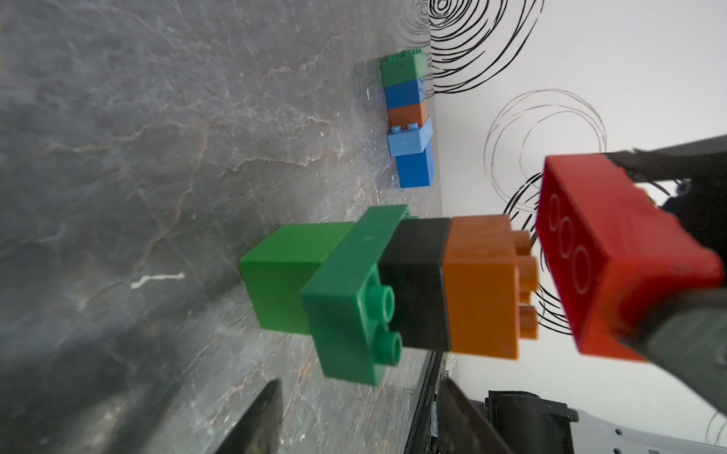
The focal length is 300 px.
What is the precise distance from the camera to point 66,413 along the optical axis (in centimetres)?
6.9

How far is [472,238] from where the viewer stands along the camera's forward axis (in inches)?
3.76

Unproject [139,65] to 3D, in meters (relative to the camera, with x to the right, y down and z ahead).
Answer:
(-0.064, -0.043, 0.085)

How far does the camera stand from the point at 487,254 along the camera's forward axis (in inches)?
3.38

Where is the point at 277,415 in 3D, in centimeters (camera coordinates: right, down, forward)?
(-2.4, 4.9, 8.6)

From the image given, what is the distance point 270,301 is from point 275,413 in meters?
0.042

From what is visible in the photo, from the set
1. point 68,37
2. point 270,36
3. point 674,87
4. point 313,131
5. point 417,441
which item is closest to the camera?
point 68,37

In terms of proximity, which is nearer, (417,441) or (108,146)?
(108,146)

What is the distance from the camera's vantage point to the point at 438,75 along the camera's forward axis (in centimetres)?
58.6

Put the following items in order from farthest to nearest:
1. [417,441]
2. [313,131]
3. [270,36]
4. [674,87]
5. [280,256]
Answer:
1. [674,87]
2. [417,441]
3. [313,131]
4. [270,36]
5. [280,256]

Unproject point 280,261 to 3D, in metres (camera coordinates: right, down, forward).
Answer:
(-0.030, 0.011, 0.110)

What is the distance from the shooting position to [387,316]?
0.293ft

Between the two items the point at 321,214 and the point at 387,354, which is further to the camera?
the point at 321,214

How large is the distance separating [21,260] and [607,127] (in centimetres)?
68.1

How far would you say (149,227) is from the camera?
8.7 cm

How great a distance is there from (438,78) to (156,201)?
60.1cm

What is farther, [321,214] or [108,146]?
[321,214]

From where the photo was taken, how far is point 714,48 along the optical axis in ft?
1.478

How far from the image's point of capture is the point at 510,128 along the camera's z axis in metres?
0.566

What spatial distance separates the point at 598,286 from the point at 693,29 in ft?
2.107

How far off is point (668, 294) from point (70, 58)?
5.83 inches

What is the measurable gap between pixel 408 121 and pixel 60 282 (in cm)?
27.2

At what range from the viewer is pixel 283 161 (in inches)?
5.67
